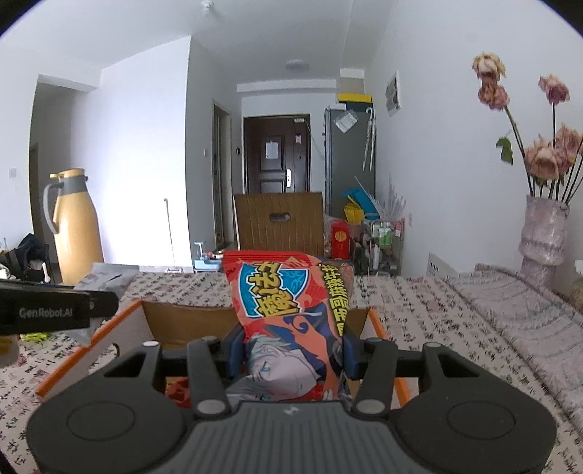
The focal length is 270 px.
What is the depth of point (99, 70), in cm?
208.9
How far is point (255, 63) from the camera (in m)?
3.040
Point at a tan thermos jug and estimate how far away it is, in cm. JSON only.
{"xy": [73, 224], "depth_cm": 50.3}
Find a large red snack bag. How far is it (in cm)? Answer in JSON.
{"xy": [280, 316], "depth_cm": 12.7}
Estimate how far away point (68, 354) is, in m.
0.302
